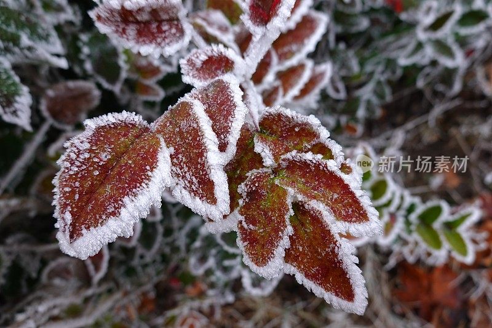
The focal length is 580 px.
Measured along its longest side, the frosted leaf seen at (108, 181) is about 1.7 inches.
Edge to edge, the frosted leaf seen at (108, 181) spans 1.2 inches.
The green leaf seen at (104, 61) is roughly 0.7 inches across.
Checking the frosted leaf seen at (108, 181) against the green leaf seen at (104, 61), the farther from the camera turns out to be the green leaf.
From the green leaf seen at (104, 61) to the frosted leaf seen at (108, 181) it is 3.9 inches.
